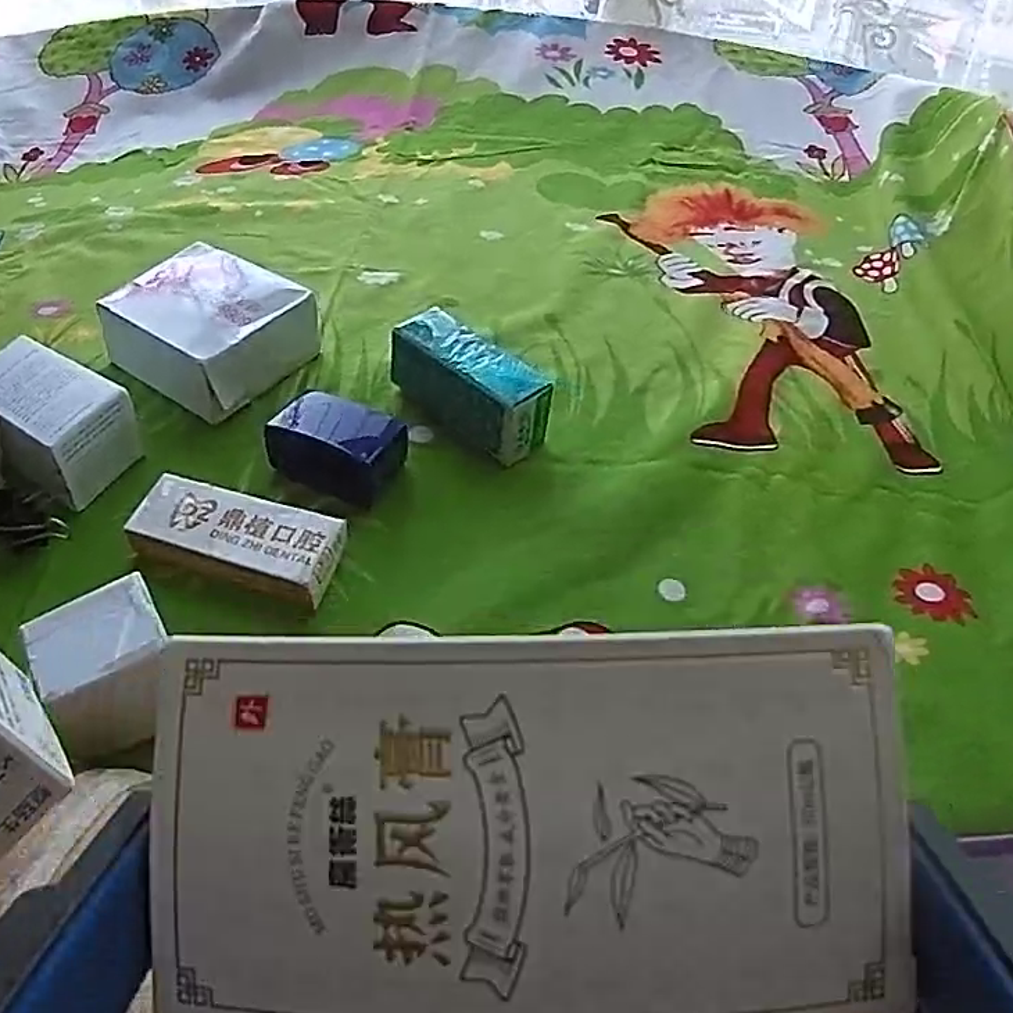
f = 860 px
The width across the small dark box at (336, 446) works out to 37 millimeters.
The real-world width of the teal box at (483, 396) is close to 41 millimeters.
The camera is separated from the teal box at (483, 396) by 323 millimeters.
